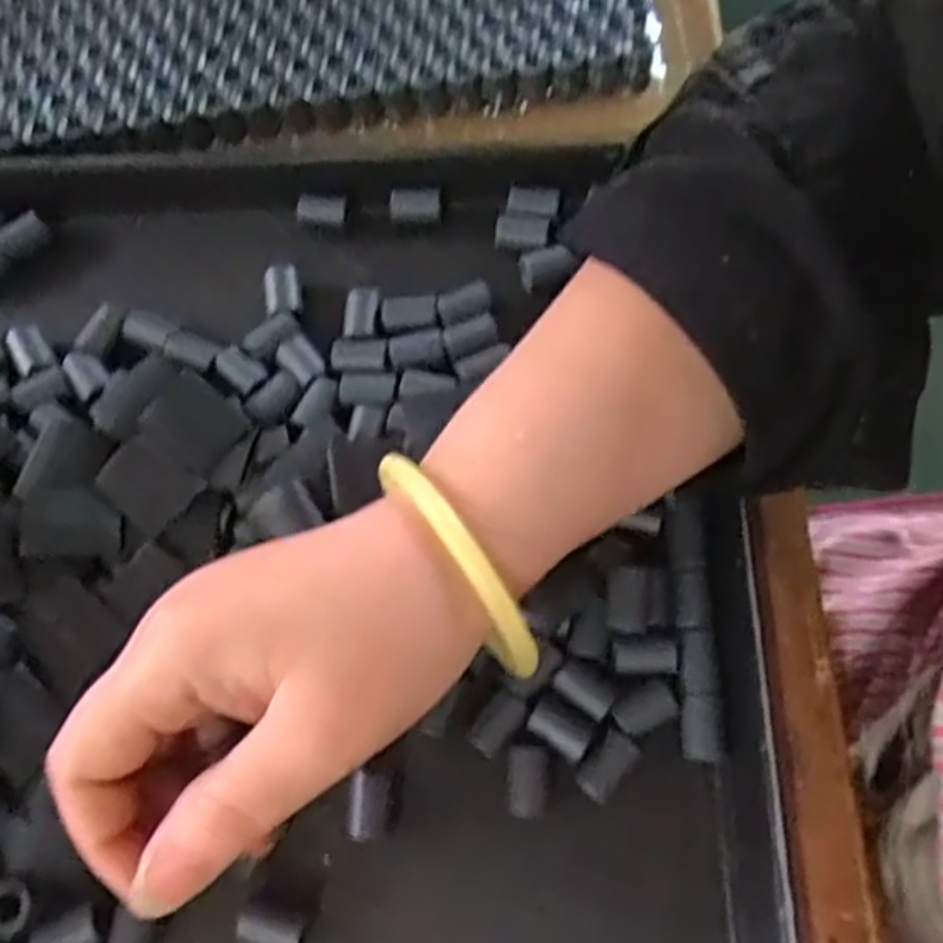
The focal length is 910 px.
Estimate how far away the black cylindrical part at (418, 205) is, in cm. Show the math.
Opposite edges: (388, 206), (442, 206)
Real size ≈ 2.1 cm
Size in pixels = 442 - 388 = 54 px
Distance from the camera = focal length × real size / size in pixels = 910 × 2.1 / 54 = 35.4 cm
